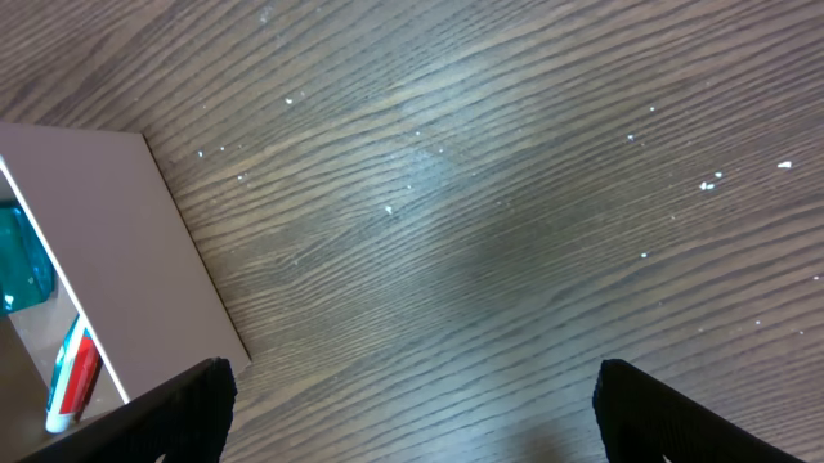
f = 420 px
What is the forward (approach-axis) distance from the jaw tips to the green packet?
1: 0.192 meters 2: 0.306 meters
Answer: 1
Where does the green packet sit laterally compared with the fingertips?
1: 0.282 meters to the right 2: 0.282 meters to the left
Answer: 2
